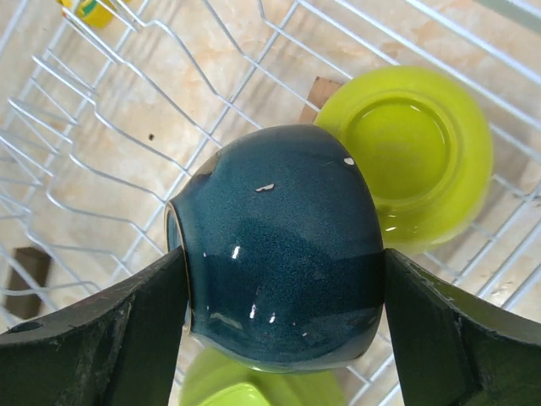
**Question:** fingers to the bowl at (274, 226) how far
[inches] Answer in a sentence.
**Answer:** The gap from the gripper tips to the bowl at (274, 226) is around 0.9 inches.

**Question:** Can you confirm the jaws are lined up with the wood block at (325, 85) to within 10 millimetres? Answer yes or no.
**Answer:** no

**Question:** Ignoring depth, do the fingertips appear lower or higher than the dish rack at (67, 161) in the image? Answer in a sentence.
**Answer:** In the image, the fingertips appear lower than the dish rack at (67, 161).

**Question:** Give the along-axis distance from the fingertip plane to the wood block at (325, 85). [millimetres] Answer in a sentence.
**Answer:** The approach depth from the fingertips to the wood block at (325, 85) is about 144 millimetres.

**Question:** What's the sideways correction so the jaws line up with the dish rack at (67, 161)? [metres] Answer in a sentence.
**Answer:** The lateral shift required before the jaws line up with the dish rack at (67, 161) is 0.206 metres to the left.

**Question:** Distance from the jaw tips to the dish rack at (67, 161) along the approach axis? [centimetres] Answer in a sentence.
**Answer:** Along where the gripper points, the separation between its tips and the dish rack at (67, 161) is 16.4 centimetres.

